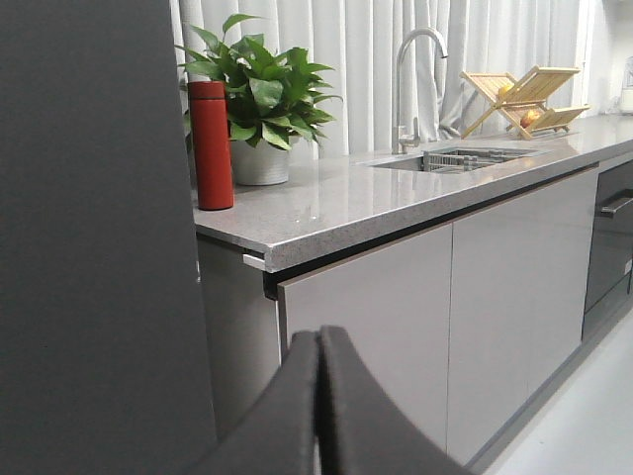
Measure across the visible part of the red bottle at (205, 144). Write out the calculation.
Physical size ≈ 6.8 cm
Opposite edges: (193, 146), (230, 143)
Size in the image = √((230 - 193)² + (146 - 143)²) = 37 px
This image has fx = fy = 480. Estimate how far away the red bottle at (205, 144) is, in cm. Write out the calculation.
Distance from the camera = focal length × physical size / size in the image = 480 × 6.8 / 37 = 88.2 cm
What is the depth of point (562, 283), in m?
1.696
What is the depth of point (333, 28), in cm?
164.7
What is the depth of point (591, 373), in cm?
199.9
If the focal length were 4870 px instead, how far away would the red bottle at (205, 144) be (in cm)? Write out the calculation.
Distance from the camera = focal length × physical size / size in the image = 4870 × 6.8 / 37 = 895.0 cm
